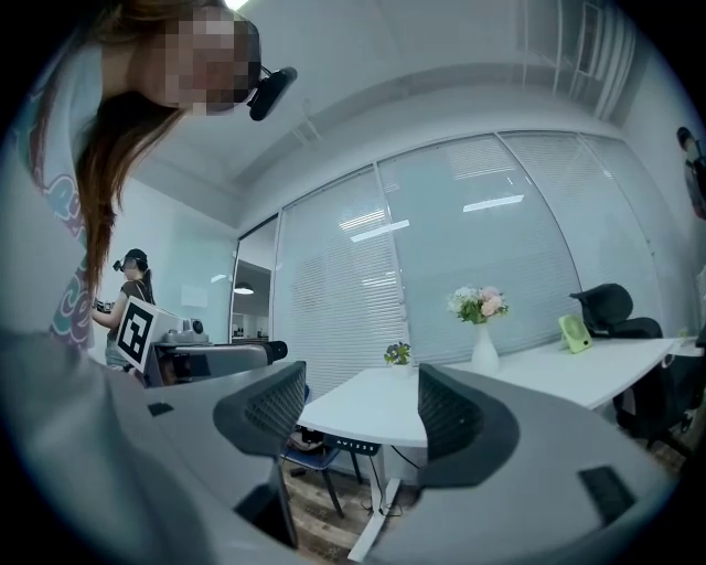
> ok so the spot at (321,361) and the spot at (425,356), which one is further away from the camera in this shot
The spot at (321,361), it's more distant.
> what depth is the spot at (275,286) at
I'd say 1.417m.
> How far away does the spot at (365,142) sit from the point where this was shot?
1.305m or so.
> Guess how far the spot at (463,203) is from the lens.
Somewhere near 0.864m.
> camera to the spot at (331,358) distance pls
I'd say 1.041m.
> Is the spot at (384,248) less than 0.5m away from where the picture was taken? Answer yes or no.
no
